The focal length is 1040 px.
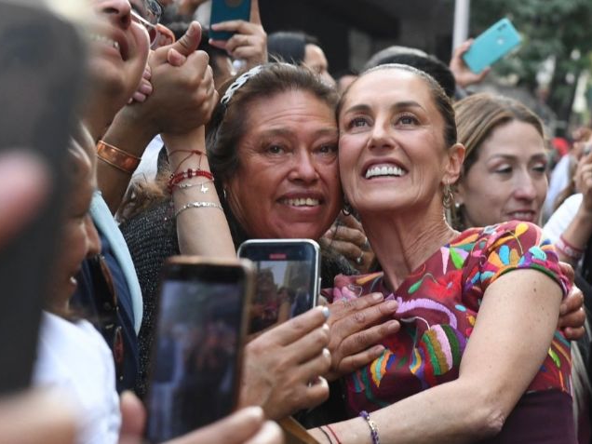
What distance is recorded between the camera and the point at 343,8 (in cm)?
1656

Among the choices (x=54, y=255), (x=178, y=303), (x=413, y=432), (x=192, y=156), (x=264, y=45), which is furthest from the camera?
(x=264, y=45)

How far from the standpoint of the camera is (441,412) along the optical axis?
7.25 ft

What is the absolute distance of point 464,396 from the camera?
220 cm

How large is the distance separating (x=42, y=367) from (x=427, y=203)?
1.85m

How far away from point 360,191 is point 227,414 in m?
1.73

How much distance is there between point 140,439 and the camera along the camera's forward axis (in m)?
1.01

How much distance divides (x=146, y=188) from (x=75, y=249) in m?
1.63

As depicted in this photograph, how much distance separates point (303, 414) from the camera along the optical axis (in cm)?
248

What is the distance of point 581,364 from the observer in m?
3.24

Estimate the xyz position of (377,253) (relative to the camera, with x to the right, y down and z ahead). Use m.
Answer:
(0.21, 0.08, 2.75)

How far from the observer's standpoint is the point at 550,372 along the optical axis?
2403 millimetres

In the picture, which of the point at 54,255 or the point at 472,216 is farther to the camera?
the point at 472,216

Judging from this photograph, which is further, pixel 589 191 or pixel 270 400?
pixel 589 191

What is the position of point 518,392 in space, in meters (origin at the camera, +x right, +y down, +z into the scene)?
(0.48, 0.37, 2.26)

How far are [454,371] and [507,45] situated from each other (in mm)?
3707

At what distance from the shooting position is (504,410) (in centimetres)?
223

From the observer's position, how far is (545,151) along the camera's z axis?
4132 millimetres

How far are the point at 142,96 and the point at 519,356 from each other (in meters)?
1.04

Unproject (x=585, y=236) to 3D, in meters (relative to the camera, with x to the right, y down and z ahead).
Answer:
(1.11, 0.06, 4.04)

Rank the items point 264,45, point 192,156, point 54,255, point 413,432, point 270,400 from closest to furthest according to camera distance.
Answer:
1. point 54,255
2. point 270,400
3. point 413,432
4. point 192,156
5. point 264,45

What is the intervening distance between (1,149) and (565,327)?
2.22 metres

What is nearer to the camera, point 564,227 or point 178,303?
point 178,303
